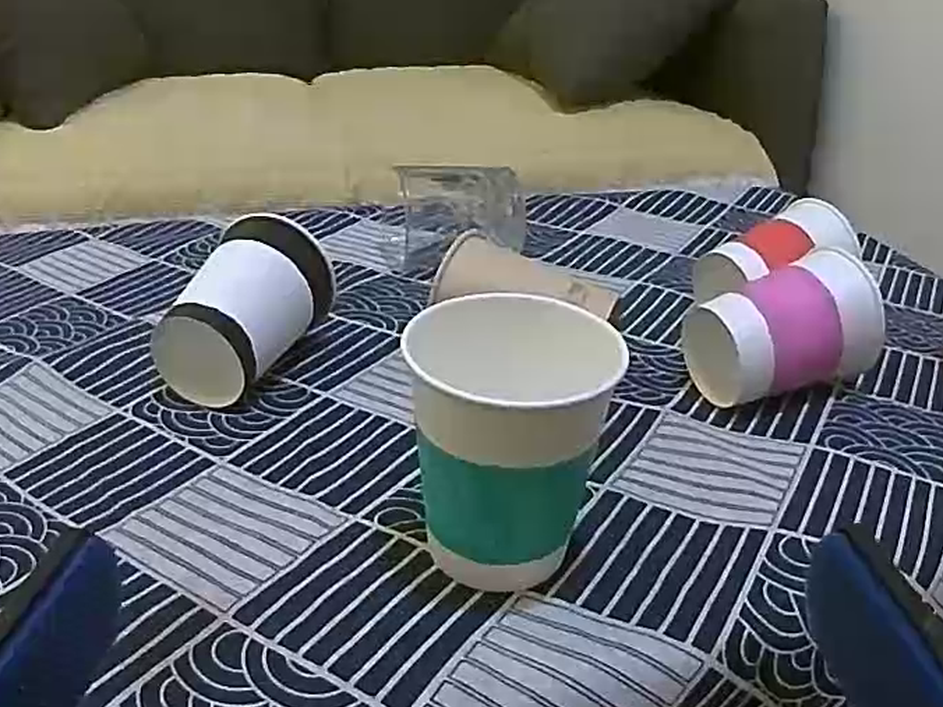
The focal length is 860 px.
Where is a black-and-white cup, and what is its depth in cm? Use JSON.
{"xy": [244, 311], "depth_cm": 40.7}
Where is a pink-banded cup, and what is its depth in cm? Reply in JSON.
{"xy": [787, 327], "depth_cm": 40.7}
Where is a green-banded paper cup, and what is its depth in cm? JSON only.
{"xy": [512, 445], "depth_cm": 26.6}
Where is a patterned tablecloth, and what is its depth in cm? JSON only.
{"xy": [240, 621], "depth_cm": 28.1}
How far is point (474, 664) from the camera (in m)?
0.269
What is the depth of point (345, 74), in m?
1.375
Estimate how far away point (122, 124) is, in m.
1.036
